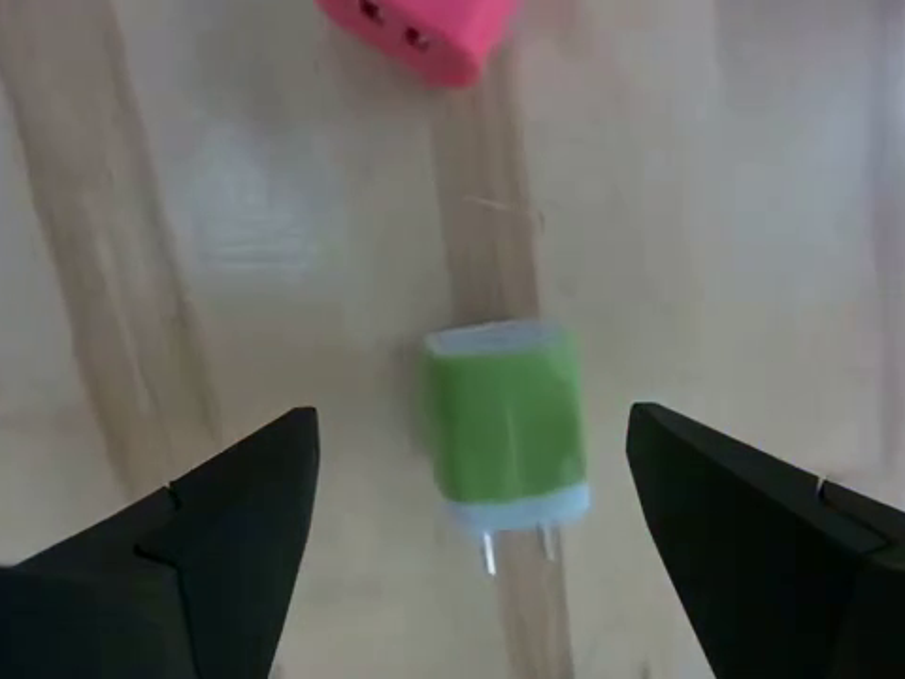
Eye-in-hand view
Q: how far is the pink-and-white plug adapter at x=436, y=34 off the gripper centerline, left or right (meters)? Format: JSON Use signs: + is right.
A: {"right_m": -0.010}
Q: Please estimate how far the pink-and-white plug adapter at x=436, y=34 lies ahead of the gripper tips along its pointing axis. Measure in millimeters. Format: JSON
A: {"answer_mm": 21}
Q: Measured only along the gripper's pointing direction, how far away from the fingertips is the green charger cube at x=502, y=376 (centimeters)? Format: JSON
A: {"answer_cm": 1.7}
